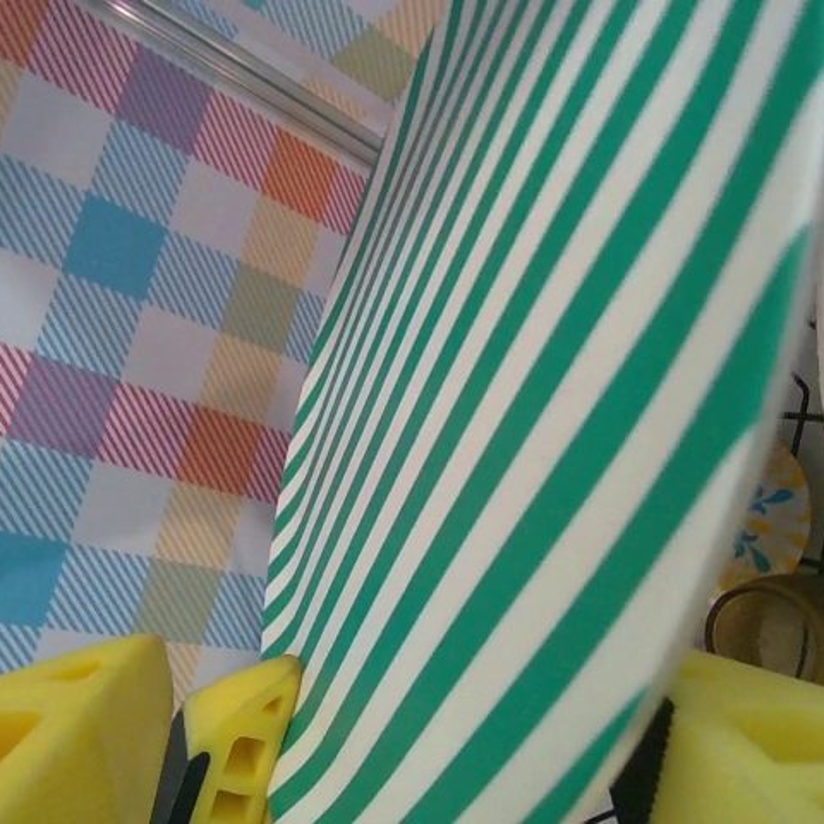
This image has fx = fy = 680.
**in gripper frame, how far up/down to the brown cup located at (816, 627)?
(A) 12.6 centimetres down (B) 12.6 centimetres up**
A

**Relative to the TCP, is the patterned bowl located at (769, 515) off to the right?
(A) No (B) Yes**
B

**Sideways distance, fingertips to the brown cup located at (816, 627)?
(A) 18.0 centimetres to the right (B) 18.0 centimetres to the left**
A

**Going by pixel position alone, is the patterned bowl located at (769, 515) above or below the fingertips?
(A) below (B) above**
B

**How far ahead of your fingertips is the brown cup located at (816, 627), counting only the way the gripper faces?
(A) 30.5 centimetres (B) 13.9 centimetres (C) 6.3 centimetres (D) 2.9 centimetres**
B

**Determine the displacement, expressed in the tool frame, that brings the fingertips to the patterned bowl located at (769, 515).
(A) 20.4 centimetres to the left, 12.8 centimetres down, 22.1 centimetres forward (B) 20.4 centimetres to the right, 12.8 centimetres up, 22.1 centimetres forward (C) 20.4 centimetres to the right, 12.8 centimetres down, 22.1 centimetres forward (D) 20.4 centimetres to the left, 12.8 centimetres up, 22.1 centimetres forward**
C

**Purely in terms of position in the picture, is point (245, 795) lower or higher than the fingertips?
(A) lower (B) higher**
A

